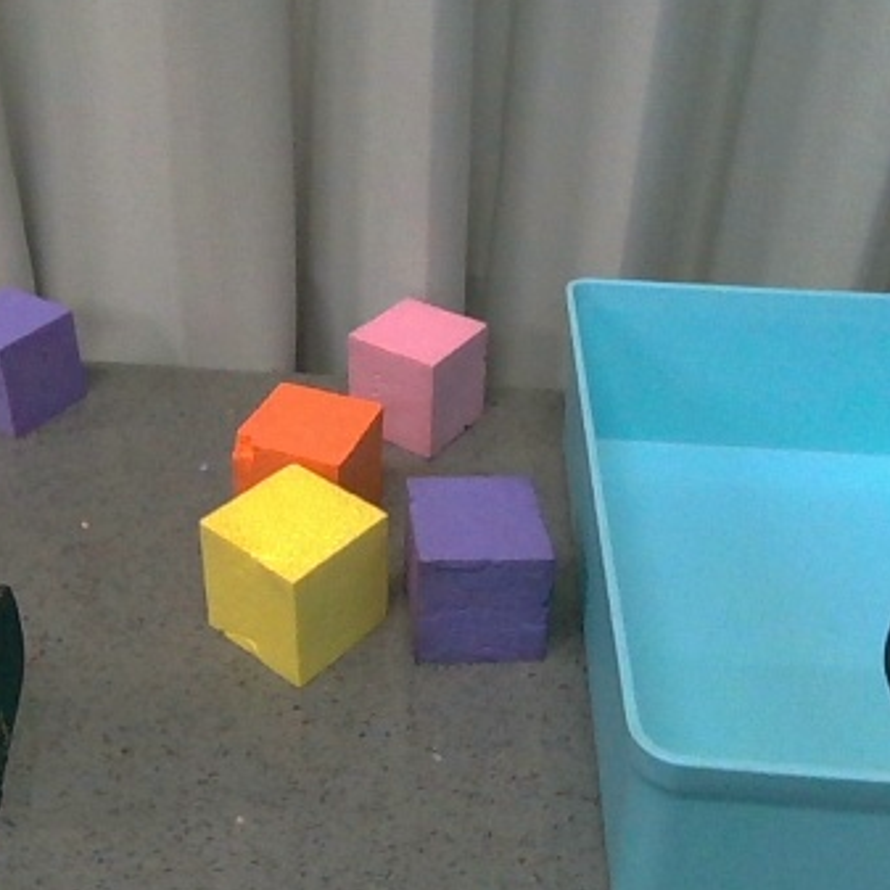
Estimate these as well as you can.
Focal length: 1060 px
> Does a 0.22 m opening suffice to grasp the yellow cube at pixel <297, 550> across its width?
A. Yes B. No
A. Yes
